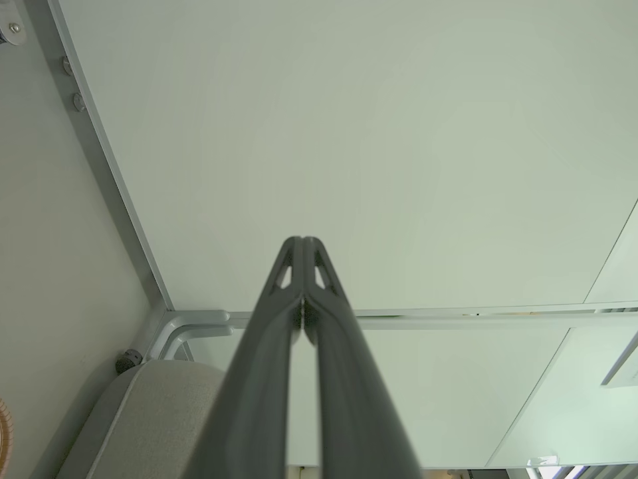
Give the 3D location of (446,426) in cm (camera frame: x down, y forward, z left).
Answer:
(71.0, 127.2, -48.2)

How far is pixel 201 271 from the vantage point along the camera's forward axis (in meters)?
0.829

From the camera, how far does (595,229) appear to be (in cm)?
74.2

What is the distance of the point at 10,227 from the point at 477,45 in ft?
2.704

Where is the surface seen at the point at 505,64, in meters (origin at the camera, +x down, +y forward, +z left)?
(-0.293, 0.545, -0.311)

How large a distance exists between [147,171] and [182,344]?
0.577 meters

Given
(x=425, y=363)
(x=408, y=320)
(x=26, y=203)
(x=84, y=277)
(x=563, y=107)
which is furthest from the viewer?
(x=425, y=363)

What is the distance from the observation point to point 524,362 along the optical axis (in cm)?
102.0

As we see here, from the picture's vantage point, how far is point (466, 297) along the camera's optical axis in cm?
88.5

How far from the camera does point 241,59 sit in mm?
542

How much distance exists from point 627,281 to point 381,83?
788mm

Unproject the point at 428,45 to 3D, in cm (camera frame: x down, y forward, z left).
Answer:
(-31.9, 52.9, -18.1)

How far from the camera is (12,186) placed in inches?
19.03

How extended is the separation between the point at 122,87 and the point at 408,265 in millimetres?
727

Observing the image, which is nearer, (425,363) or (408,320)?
(408,320)

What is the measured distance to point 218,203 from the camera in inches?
27.94

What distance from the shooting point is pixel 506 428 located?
1259 millimetres

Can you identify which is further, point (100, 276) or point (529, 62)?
point (100, 276)

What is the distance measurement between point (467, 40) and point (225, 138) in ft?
1.487

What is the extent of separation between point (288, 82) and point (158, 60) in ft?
0.772

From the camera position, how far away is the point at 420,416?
4.067 ft

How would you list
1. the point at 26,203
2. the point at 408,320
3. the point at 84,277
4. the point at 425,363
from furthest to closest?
1. the point at 425,363
2. the point at 408,320
3. the point at 84,277
4. the point at 26,203

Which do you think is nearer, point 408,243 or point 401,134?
point 401,134
